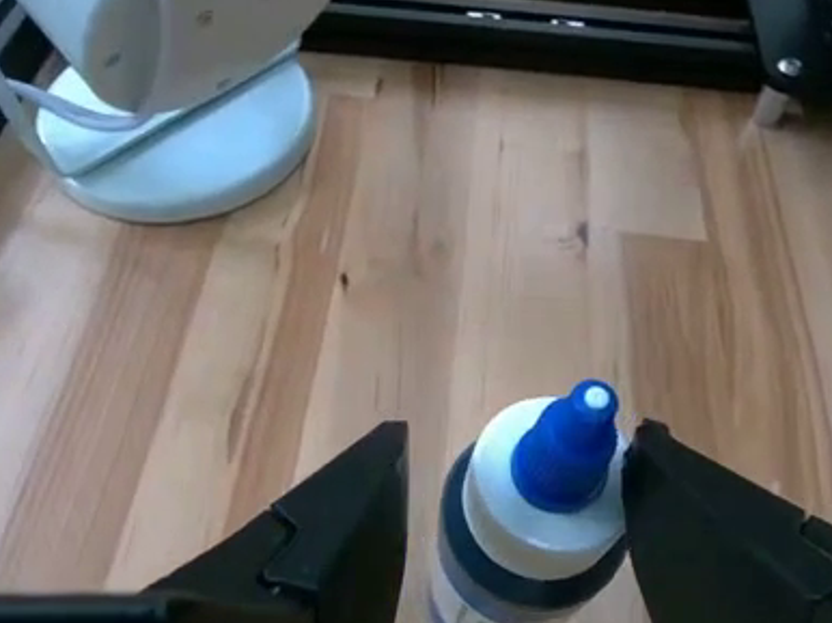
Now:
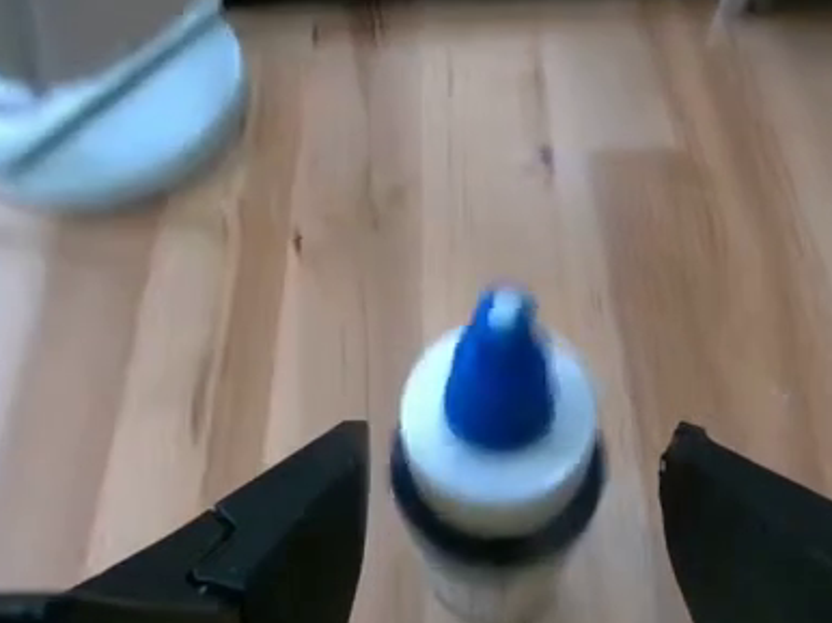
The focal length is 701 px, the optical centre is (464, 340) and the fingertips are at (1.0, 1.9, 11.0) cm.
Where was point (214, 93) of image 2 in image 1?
[282, 129]
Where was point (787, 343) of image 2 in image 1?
[785, 434]
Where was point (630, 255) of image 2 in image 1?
[650, 332]
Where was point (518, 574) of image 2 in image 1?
[531, 615]
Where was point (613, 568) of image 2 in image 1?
[605, 621]
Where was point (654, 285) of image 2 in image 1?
[669, 364]
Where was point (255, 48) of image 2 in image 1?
[322, 92]
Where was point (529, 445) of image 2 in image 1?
[576, 507]
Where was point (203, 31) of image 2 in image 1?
[277, 69]
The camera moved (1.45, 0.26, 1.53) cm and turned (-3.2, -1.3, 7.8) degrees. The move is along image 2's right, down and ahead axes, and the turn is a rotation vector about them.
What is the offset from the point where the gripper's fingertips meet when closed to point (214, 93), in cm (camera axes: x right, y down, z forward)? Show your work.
Match in image 1: (282, 129)
Lens distortion: small
Corrected for the turn = (282, 129) rotated by (3.2, 1.3, -7.8) degrees = (266, 113)
Disparity in x = 266 − 214 = 52 px
Pixels from centre = 266 − 464 = -198 px
Depth = (focal length × move right − pixels from centre × move ahead) / disparity = (701 × 1.45 − (-198) × 1.53) / 52 = (1016.45 − (-302.94)) / 52 = 1319.39 / 52 = 25.4 cm
Right of the camera = (x − centre x) × depth / focal length = (214 − 464) × 25.4 / 701 = -9.1 cm
Down from the camera = (y − centre y) × depth / focal length = (93 − 340) × 25.4 / 701 = -8.9 cm
From the fingertips = (right, down, depth) − fingertips = (-9.1, -8.9, 25.4) − (1.0, 1.9, 11.0) = (-10.1, -10.8, 14.4) cm
Between the fingers? no
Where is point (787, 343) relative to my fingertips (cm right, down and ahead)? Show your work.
Match in image 1: (785, 434)
Lens distortion: small
Corrected for the turn = (785, 434) rotated by (3.2, 1.3, -7.8) degrees = (810, 350)
Disparity in x = 810 − 787 = 23 px
Pixels from centre = 810 − 464 = 346 px
Depth = (focal length × move right − pixels from centre × move ahead) / disparity = (701 × 1.45 − 346 × 1.53) / 23 = (1016.45 − 529.38) / 23 = 487.07 / 23 = 21.2 cm
Right of the camera = (x − centre x) × depth / focal length = (787 − 464) × 21.2 / 701 = 9.8 cm
Down from the camera = (y − centre y) × depth / focal length = (343 − 340) × 21.2 / 701 = 0.1 cm
From the fingertips = (right, down, depth) − fingertips = (9.8, 0.1, 21.2) − (1.0, 1.9, 11.0) = (8.8, -1.8, 10.2) cm
Between the fingers? no
